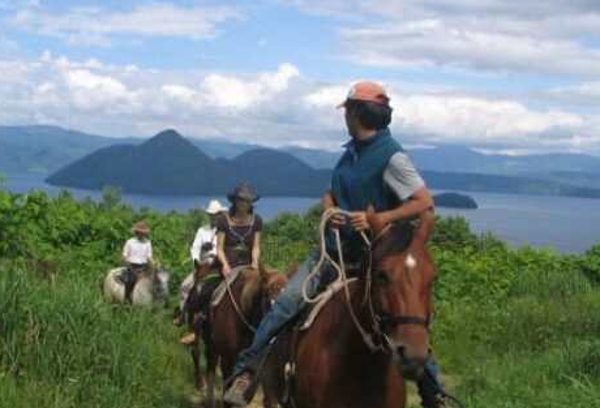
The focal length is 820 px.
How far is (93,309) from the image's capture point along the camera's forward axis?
781 cm

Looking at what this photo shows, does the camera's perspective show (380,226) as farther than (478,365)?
No

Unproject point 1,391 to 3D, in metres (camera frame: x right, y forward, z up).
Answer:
(-2.18, 5.93, -1.38)

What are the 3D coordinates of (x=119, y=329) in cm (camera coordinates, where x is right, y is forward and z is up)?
(-182, 819, -126)

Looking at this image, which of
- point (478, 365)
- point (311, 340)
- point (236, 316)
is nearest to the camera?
point (311, 340)

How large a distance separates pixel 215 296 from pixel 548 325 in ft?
20.0

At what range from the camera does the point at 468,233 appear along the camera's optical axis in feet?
96.0

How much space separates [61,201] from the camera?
19.5 meters

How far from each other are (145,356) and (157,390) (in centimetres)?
58

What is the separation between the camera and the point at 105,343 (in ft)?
25.4

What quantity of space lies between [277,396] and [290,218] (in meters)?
25.0

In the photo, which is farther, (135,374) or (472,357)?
(472,357)

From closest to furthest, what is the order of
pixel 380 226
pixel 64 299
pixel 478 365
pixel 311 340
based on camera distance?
1. pixel 380 226
2. pixel 311 340
3. pixel 64 299
4. pixel 478 365

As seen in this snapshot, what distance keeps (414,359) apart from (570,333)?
9.91 metres

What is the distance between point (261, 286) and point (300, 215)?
23.3 m

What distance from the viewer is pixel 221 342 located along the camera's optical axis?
971 centimetres

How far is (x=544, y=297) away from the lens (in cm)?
1548

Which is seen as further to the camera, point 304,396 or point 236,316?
point 236,316

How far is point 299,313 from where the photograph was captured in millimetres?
5850

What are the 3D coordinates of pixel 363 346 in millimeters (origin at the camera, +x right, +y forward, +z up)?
(382, 4967, -860)

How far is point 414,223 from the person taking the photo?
15.0ft

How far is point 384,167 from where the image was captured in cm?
531

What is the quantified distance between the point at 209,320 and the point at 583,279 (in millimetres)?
8759
